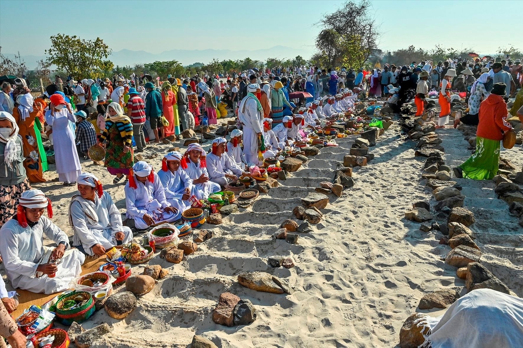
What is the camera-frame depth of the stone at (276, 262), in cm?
406.6
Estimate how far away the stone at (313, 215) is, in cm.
513.3
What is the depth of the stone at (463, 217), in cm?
467.6
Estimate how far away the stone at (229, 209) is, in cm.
550.4
